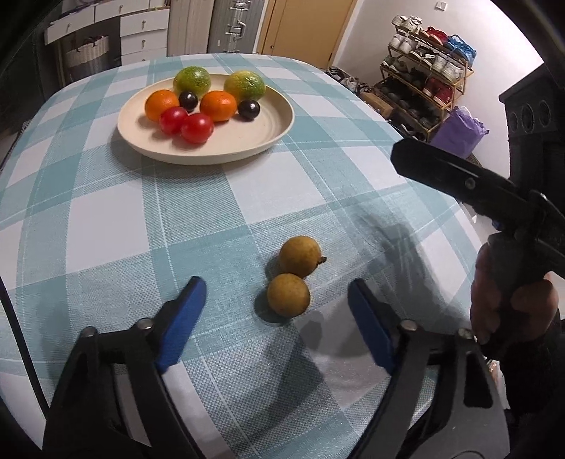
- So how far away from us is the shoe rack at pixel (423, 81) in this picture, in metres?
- 1.205 metres
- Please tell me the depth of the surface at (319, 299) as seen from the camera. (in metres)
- 0.155 metres
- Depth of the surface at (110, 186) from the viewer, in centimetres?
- 16.1 centimetres
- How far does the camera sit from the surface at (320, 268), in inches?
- 6.7 inches
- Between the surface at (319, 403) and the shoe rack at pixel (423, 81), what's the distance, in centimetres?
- 206.5 centimetres
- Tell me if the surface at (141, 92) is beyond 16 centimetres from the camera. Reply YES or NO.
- YES
